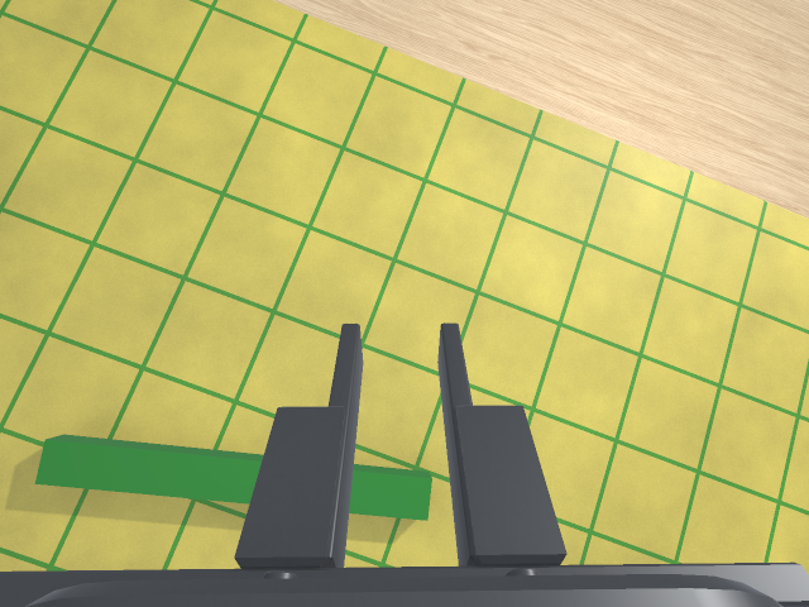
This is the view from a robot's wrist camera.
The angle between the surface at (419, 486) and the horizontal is 0°.
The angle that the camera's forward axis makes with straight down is 8°.
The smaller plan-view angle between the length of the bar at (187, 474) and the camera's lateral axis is 7°.
